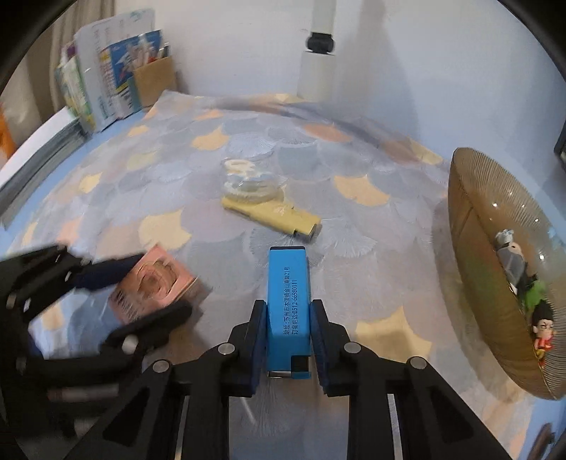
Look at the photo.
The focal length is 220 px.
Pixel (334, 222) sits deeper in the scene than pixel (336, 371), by 0.103 meters.
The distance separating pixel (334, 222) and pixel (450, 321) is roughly 0.125 meters.
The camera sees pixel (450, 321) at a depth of 0.124 meters.
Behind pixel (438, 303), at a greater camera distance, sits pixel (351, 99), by 0.142 meters.
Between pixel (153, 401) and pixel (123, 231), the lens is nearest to pixel (153, 401).
